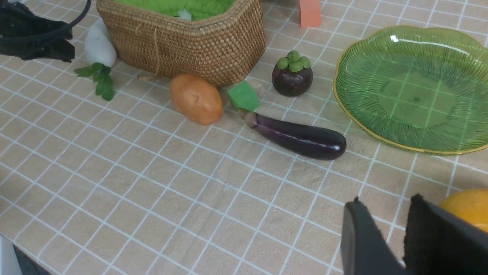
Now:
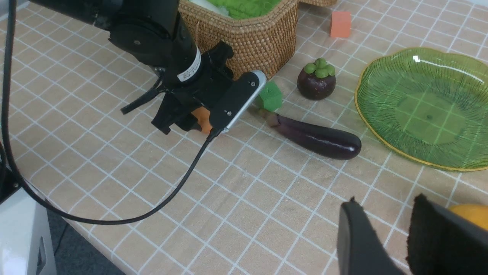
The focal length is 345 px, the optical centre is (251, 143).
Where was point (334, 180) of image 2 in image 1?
[323, 181]
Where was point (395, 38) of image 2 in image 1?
[369, 19]
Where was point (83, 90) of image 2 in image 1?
[45, 118]
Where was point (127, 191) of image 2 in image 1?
[100, 223]
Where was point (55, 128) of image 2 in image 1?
[18, 164]
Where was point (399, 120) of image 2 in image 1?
[385, 107]
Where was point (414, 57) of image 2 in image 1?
[391, 37]
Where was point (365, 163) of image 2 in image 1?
[354, 158]
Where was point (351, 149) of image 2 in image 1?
[336, 147]
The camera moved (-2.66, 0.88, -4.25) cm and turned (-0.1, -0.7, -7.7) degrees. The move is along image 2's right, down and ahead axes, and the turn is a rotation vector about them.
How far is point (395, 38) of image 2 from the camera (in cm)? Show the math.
In image 1: (369, 19)
Lens distortion: small
With the camera's turn undone = (369, 19) rotated by (0.1, 0.7, 7.7) degrees = (389, 35)
Parallax in x = 389 - 395 = -6 px, too small to triangulate
Depth ≈ 68.0 cm
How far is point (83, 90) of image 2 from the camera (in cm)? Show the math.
In image 1: (45, 118)
Lens distortion: small
With the camera's turn undone = (45, 118) rotated by (0.1, 0.7, 7.7) degrees = (56, 91)
Parallax in x = 56 - 83 = -27 px
Pixels from centre = 56 - 251 = -195 px
Depth = (focal length * move right - pixels from centre * move ahead) / parallax = (345 * (-2.66) - (-195) * (-4.25)) / (-27) = (-917.7 - 828.75) / (-27) = -1746.45 / (-27) = 64.7 cm
